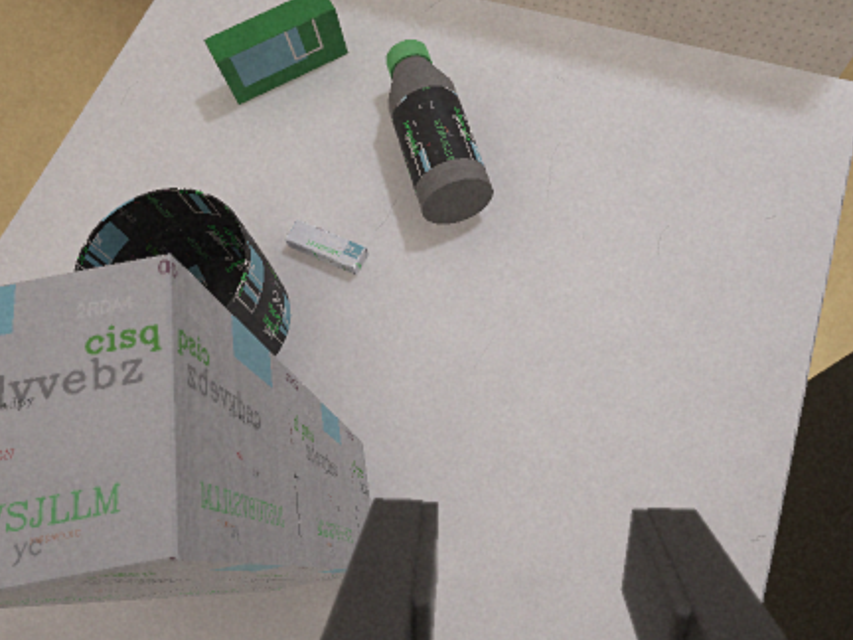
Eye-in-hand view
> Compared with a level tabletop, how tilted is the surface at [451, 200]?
90 degrees
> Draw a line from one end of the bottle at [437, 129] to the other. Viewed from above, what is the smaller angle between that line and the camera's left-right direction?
74 degrees
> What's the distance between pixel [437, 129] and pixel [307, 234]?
106 millimeters
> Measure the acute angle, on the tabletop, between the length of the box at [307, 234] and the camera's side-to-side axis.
27 degrees
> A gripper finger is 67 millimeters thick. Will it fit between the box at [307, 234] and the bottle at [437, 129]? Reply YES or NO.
NO
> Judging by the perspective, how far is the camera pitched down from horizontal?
67 degrees
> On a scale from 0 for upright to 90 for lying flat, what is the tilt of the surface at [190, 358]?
0 degrees
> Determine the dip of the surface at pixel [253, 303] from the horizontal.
90 degrees
